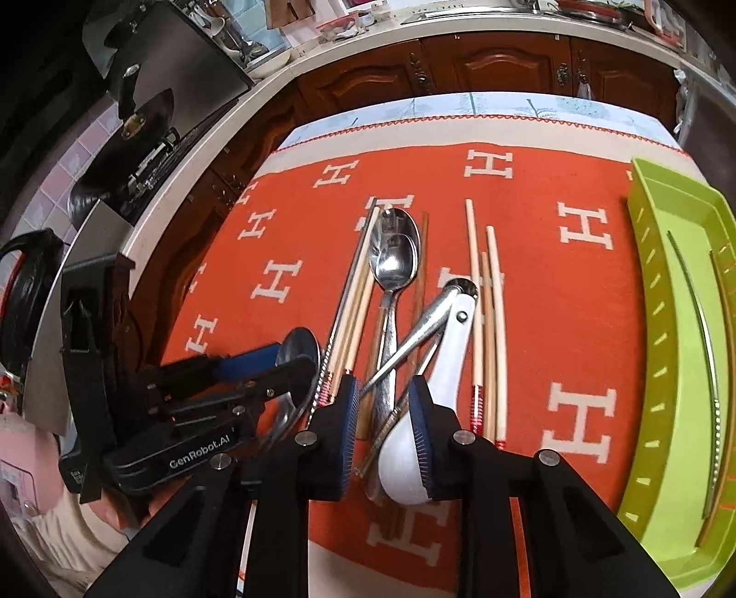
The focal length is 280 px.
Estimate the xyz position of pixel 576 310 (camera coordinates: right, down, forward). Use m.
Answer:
(0.128, -0.004, 0.152)

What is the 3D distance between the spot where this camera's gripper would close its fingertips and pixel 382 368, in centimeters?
4.6

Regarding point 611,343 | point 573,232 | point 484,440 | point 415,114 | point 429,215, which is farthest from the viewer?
point 415,114

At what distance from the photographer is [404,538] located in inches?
5.13

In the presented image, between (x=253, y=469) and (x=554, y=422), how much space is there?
5.99 inches

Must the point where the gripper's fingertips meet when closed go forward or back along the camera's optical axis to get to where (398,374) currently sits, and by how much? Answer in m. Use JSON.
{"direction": "forward", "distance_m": 0.046}

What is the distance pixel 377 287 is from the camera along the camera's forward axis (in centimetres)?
21.1

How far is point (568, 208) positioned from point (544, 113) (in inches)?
7.60

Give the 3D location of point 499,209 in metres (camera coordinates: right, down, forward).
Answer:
(0.097, -0.088, 0.204)

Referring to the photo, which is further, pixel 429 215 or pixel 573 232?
pixel 429 215

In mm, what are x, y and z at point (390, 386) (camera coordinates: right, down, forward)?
(6, 43, 172)

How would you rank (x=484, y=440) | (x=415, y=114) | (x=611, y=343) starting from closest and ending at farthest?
(x=484, y=440)
(x=611, y=343)
(x=415, y=114)

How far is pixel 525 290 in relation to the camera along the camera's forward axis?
17.1cm

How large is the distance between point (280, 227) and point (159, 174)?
1.437 ft

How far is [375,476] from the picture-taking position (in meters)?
0.152

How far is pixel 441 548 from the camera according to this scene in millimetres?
121

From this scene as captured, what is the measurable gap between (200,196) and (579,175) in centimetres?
54.4

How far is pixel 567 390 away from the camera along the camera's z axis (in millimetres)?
136

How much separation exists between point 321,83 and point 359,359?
2.513 feet

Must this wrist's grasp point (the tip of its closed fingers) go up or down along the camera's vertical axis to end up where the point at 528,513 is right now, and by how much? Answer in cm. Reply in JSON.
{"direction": "down", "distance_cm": 2.1}

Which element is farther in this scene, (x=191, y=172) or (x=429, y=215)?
(x=191, y=172)

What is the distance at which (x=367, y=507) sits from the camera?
146 millimetres

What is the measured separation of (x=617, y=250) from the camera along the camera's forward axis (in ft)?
0.506

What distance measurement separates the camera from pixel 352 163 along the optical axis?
300 mm

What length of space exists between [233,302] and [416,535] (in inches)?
10.40

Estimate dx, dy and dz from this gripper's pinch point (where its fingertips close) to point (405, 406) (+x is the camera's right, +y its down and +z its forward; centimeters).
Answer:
(1.4, 1.7, 3.3)

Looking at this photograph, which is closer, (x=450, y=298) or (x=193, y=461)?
(x=193, y=461)
